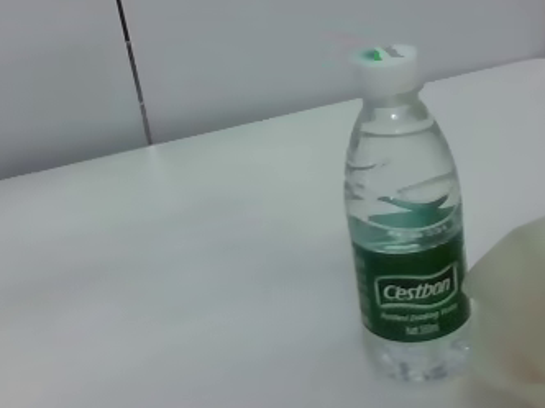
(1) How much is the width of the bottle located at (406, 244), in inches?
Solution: It's about 2.3 in across.
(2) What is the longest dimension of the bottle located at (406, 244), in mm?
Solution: Best guess, 181 mm.
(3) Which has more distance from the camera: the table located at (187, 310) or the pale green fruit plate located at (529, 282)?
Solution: My answer is the table.
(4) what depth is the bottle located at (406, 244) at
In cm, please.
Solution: The depth is 50.0 cm.
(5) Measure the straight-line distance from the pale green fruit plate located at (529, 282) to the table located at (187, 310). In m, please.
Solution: That's roughly 0.223 m.
